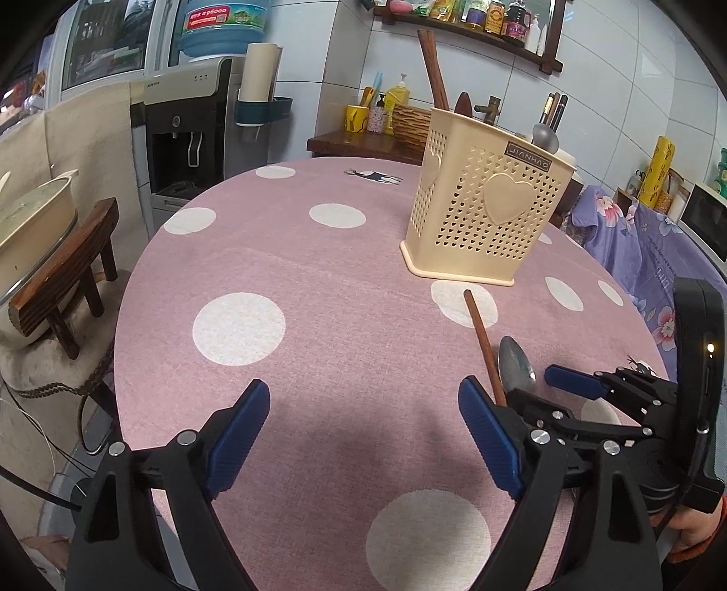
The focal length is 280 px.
how far away is pixel 450,87 from the camera in this shot
[centimeters] Digits only.

82.9

How far into the scene is pixel 495,207, counting from the camera (centimeters)? Digits only.

21.6

What is the depth value of pixel 311,172 (centimeters)? Digits only.

44.8

